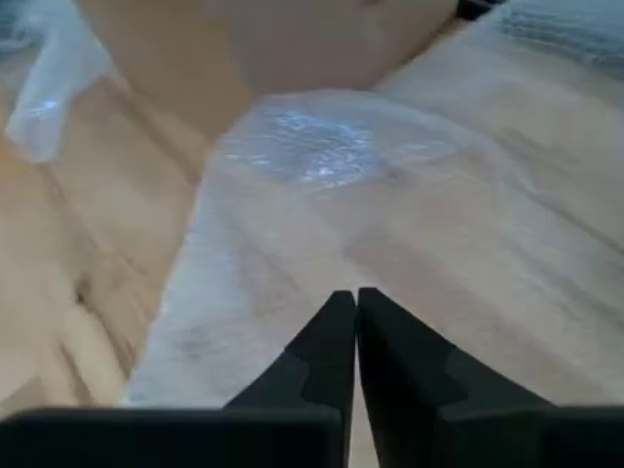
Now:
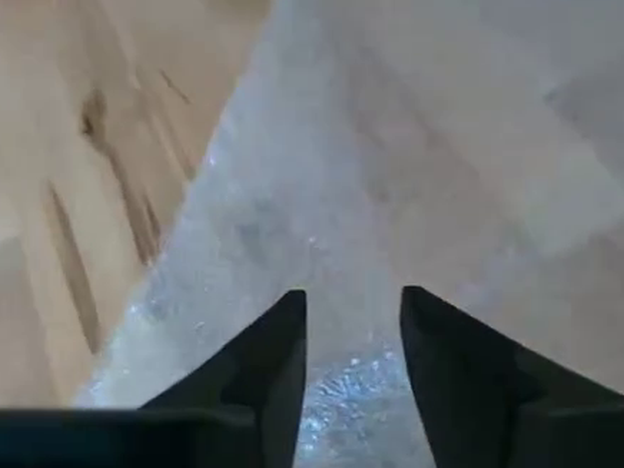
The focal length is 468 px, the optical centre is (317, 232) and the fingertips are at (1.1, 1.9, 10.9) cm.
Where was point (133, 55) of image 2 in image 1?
[106, 248]
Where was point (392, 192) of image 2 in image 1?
[265, 310]
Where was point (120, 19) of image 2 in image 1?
[94, 226]
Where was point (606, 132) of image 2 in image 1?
[371, 266]
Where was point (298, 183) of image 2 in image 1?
[215, 313]
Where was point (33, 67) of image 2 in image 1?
[35, 263]
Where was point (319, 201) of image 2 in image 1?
[228, 321]
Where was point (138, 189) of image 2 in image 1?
[118, 333]
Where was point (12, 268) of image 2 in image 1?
[36, 397]
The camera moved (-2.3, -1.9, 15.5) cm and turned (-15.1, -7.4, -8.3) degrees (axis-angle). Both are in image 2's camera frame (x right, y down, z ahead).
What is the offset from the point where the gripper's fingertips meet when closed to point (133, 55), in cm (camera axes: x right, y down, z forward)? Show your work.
Match in image 1: (106, 248)
Lens distortion: small
Corrected for the turn = (106, 248) rotated by (15.1, 7.4, 8.3) degrees = (178, 99)
Disparity in x = 178 - 133 = 45 px
Pixels from centre = 178 - 317 = -139 px
Depth = (focal length * move right - pixels from centre * move ahead) / disparity = (468 * (-2.3) - (-139) * 15.5) / 45 = (-1076.4 - (-2154.5)) / 45 = 1078.1 / 45 = 24.0 cm
Right of the camera = (x - centre x) * depth / focal length = (133 - 317) * 24.0 / 468 = -9.4 cm
Down from the camera = (y - centre y) * depth / focal length = (55 - 232) * 24.0 / 468 = -9.1 cm
From the fingertips = (right, down, depth) - fingertips = (-9.4, -9.1, 24.0) - (1.1, 1.9, 10.9) = (-10.5, -11.0, 13.1) cm
If I closed now, would that point be between the fingertips? no
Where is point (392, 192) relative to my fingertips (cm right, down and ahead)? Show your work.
Match in image 1: (265, 310)
Lens distortion: small
Corrected for the turn = (265, 310) rotated by (15.1, 7.4, 8.3) degrees = (324, 182)
Disparity in x = 324 - 392 = -68 px
Pixels from centre = 324 - 317 = 7 px
Depth = (focal length * move right - pixels from centre * move ahead) / disparity = (468 * (-2.3) - 7 * 15.5) / (-68) = (-1076.4 - 108.5) / (-68) = -1184.9 / (-68) = 17.4 cm
Right of the camera = (x - centre x) * depth / focal length = (392 - 317) * 17.4 / 468 = 2.8 cm
Down from the camera = (y - centre y) * depth / focal length = (192 - 232) * 17.4 / 468 = -1.5 cm
From the fingertips = (right, down, depth) - fingertips = (2.8, -1.5, 17.4) - (1.1, 1.9, 10.9) = (1.7, -3.4, 6.5) cm
If I closed now, would that point be between the fingertips? no
